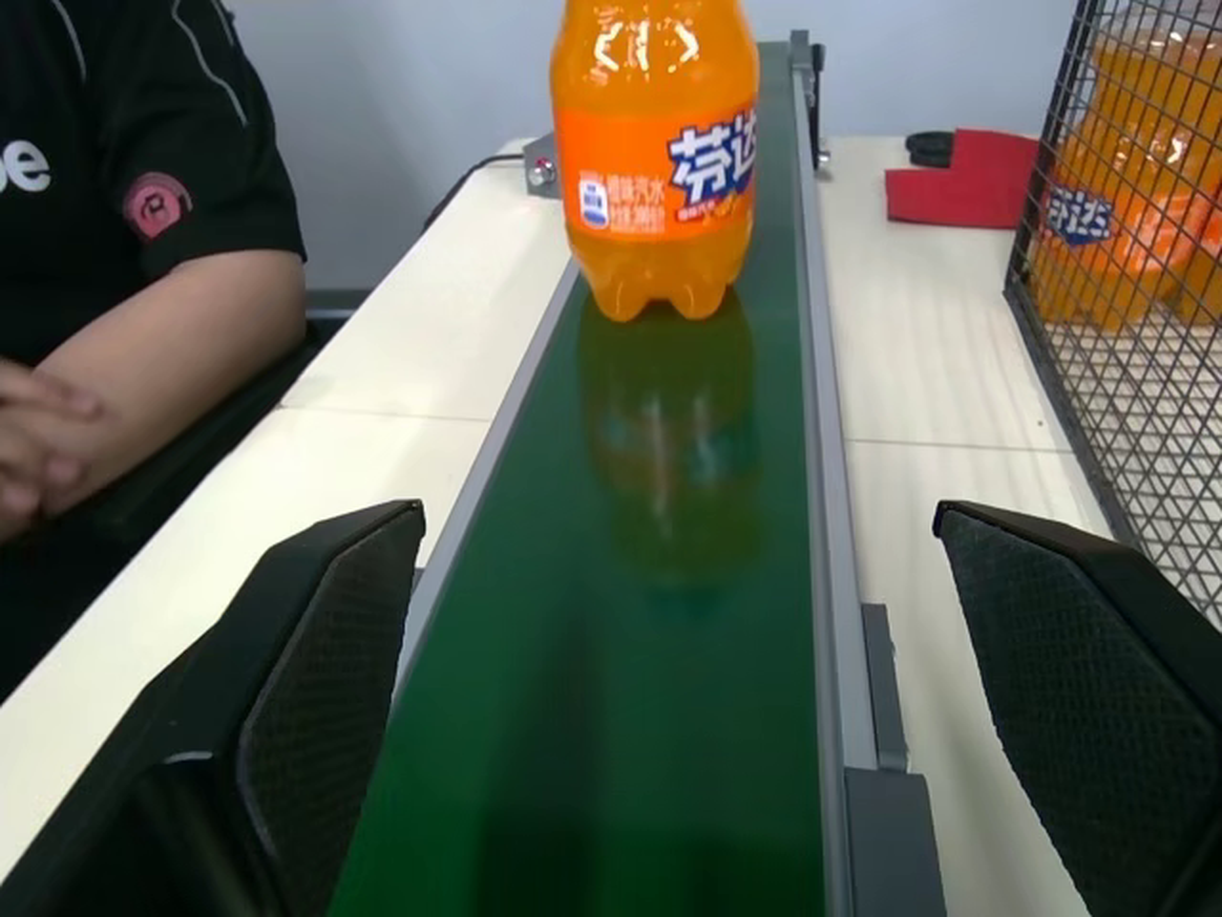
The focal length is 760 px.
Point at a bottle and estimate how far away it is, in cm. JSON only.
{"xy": [657, 153], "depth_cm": 21.6}
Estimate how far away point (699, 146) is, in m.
0.216
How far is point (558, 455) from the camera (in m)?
0.203
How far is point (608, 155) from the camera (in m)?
0.219
